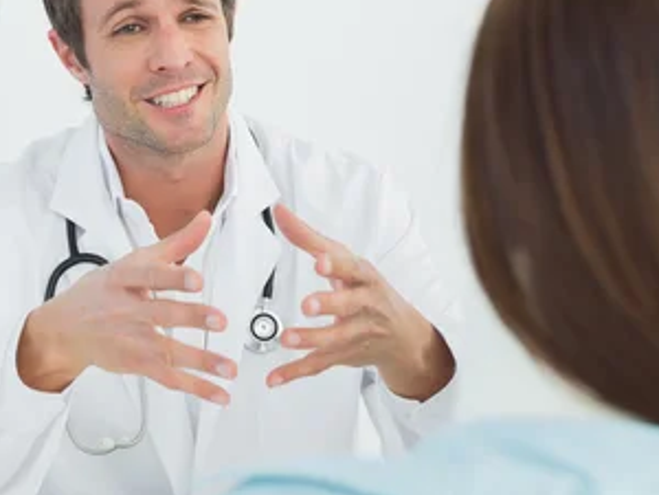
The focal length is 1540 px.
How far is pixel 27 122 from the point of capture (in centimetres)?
259

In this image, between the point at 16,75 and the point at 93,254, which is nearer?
the point at 93,254

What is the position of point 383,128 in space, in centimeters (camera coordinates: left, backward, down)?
(-10, -274, -21)

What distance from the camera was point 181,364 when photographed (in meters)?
1.48

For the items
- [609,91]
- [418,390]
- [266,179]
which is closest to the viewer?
[609,91]

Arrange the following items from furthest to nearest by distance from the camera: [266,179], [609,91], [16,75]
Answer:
[16,75] > [266,179] > [609,91]

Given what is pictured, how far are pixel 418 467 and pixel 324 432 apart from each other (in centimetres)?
129

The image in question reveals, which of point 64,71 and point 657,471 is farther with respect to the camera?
point 64,71

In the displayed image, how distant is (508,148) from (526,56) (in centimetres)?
4

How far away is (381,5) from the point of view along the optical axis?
272 centimetres

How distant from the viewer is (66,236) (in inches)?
76.1

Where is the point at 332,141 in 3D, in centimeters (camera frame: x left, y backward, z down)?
(-1, -272, -19)

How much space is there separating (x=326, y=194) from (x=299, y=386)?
275mm

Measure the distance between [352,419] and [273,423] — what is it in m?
0.10

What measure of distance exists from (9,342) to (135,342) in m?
0.20

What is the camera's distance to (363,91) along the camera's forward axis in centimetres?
273

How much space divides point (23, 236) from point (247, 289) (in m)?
0.29

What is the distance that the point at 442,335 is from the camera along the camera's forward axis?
5.67ft

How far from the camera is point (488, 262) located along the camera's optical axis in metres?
0.68

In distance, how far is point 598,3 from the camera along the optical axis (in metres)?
0.63

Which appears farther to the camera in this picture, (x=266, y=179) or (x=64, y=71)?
(x=64, y=71)

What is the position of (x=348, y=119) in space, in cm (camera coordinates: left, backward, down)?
(-3, -273, -23)

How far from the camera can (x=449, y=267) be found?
9.07 ft
